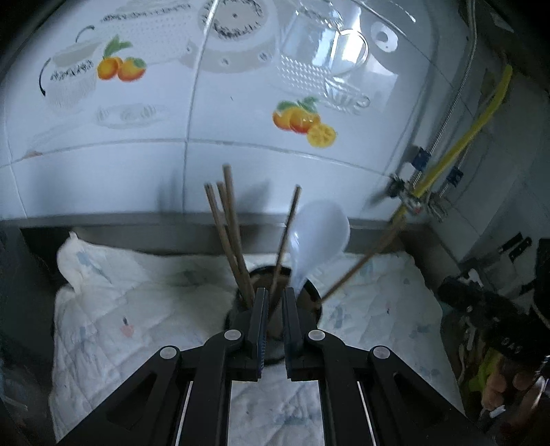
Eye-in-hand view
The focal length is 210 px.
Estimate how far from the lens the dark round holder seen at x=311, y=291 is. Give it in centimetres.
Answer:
Approx. 26.0cm.
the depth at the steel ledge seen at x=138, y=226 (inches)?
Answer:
Approx. 9.9in.
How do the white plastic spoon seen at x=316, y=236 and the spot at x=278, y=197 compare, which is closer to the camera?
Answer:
The white plastic spoon seen at x=316, y=236.
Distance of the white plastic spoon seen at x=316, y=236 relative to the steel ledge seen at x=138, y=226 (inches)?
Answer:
Approx. 9.6in.
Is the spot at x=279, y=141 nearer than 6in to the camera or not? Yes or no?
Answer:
No.
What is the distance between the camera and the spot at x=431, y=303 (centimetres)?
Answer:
Approx. 40.9cm.
